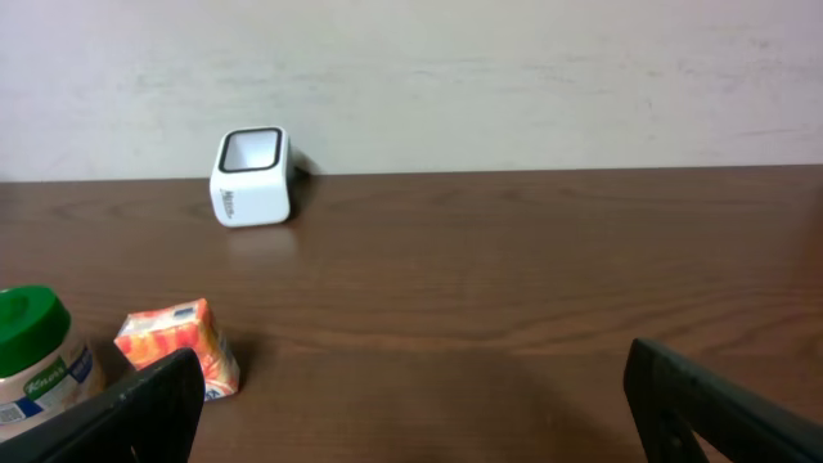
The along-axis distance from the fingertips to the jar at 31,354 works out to 12.2 centimetres.
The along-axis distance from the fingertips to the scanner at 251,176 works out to 37.4 centimetres.
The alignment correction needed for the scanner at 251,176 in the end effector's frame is 17.7 centimetres to the left and 6.8 centimetres down.
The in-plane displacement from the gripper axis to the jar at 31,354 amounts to 22.8 centimetres to the left and 10.1 centimetres down.
